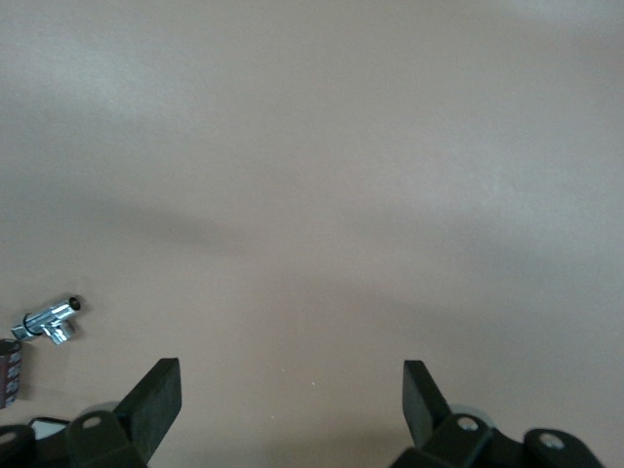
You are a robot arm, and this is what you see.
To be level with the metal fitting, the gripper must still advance 18.5 cm.
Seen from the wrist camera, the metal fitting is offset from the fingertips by 23.8 cm to the left.
